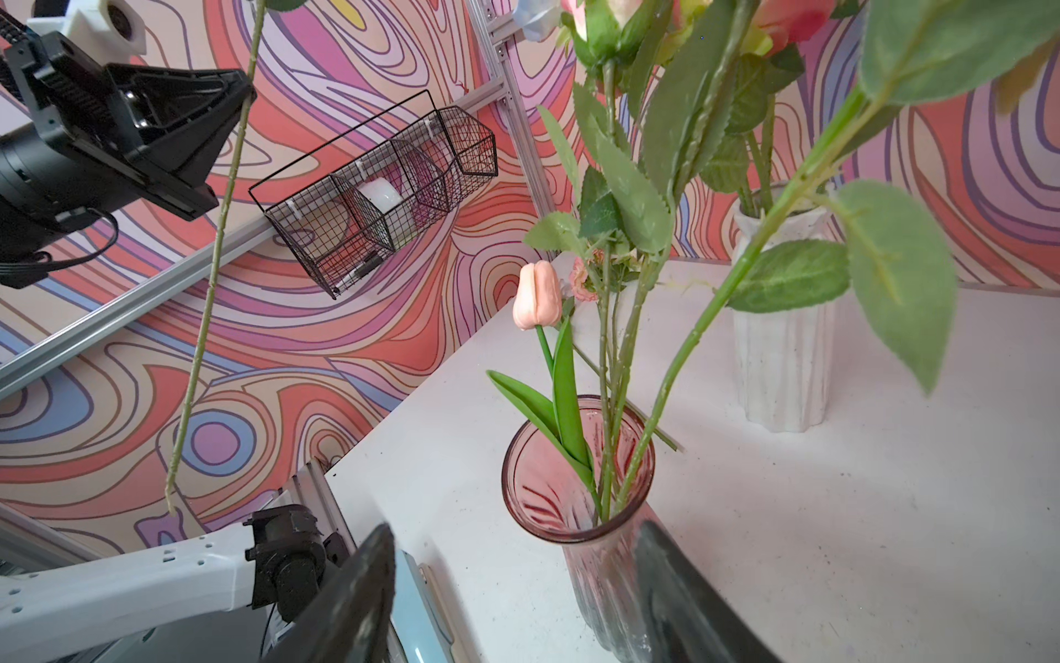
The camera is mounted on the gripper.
> I'm curious how wide the pink flower at <539, 300> is.
3.0 centimetres.
> What's the depth to the white vase?
33.7 centimetres.
